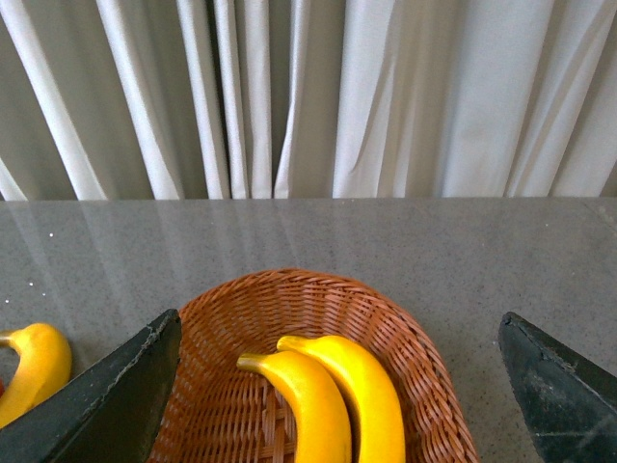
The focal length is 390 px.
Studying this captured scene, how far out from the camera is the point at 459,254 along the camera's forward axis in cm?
49.9

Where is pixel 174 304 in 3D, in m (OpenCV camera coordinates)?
(-0.151, 0.077, 0.430)

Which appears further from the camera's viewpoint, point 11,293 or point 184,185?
point 184,185

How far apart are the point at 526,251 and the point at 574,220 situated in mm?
131

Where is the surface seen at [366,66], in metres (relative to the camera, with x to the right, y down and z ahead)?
(0.075, -0.219, 0.492)

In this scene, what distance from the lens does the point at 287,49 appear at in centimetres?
51.4

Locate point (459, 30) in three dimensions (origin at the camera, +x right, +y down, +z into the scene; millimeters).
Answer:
(197, -269, 497)

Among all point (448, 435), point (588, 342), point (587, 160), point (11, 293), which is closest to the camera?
point (448, 435)

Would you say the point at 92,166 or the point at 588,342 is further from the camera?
the point at 92,166

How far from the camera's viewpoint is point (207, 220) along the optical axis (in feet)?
1.901

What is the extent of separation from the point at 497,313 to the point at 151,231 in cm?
46.2

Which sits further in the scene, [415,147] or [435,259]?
[415,147]

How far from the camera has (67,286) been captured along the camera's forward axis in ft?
1.496

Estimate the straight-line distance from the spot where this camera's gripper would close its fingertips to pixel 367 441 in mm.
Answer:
187

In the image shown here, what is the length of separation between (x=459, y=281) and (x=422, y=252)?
66mm

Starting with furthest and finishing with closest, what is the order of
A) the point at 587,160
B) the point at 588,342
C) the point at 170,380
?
the point at 587,160 → the point at 588,342 → the point at 170,380

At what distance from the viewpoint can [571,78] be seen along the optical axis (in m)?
0.497

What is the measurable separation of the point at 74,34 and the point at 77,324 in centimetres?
40.2

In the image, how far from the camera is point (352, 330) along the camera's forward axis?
1.161 feet

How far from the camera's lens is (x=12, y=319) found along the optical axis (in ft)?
1.350

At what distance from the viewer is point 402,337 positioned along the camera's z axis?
1.024 ft

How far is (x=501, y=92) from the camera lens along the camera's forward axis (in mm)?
515

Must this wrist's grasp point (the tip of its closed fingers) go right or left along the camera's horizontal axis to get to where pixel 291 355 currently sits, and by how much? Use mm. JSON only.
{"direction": "left", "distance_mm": 22}

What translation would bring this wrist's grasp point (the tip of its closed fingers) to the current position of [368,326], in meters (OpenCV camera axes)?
(0.046, 0.058, 0.243)

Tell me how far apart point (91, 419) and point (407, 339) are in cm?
27.5

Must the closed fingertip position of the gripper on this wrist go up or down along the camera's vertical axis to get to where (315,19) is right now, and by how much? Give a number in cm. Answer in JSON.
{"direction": "up", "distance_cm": 30.1}

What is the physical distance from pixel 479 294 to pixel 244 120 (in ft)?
1.301
